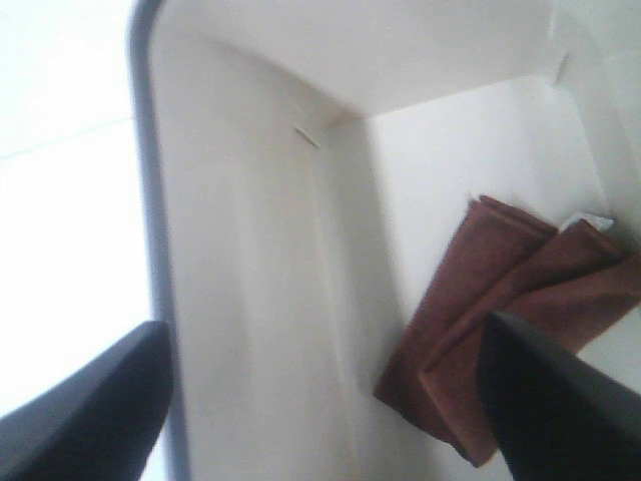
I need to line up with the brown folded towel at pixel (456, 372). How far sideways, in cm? Taken left-right from the claw, the brown folded towel at pixel (456, 372) is located 10.0 cm right.
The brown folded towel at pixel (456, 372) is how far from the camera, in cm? Along the camera's viewing axis, the brown folded towel at pixel (456, 372) is 35.6 cm out.
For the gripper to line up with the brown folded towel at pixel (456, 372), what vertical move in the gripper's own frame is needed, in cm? On the wrist cam picture, the brown folded towel at pixel (456, 372) is away from where the fingers aim, vertically, by 15.3 cm down.
